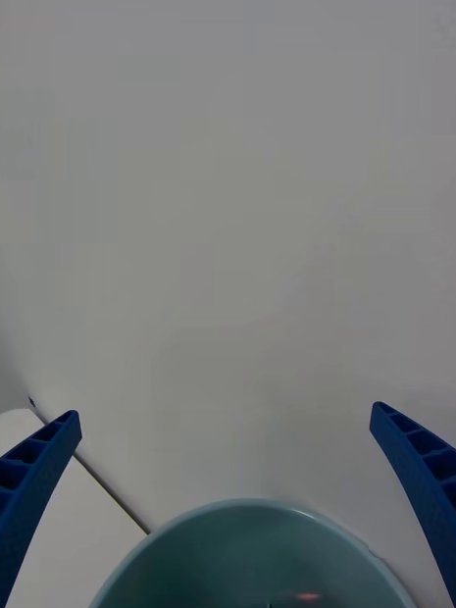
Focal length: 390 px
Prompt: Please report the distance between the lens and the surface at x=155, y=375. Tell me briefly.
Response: I'd estimate 32.4 centimeters.

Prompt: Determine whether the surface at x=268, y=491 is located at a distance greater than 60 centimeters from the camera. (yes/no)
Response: no

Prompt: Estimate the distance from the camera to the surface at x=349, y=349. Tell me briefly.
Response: Close to 18.0 centimeters.

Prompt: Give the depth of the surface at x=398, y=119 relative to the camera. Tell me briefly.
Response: The surface at x=398, y=119 sits about 13.5 centimeters away.

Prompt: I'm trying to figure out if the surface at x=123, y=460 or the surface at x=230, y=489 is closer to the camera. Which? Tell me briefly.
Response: The surface at x=230, y=489 is nearer.

